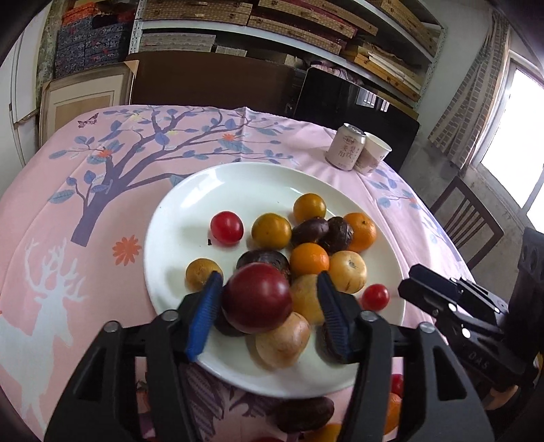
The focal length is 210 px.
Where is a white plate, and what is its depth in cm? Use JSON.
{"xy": [248, 189], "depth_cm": 24.9}
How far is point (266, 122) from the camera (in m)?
0.473
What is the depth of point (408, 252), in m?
0.278
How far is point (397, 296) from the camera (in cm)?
17.7
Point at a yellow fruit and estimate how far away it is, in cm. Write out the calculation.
Pixel: (271, 231)
Edges: (251, 229), (291, 233)
Apparent span = √((291 - 251)² + (233 - 229)²) = 40 px
Actual span ≈ 3.6 cm
Depth = focal length · actual span / apparent span = 210 · 3.6 / 40 = 18.9 cm
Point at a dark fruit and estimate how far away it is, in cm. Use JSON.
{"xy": [339, 237], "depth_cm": 20.0}
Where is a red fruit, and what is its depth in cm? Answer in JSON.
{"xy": [255, 300], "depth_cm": 9.8}
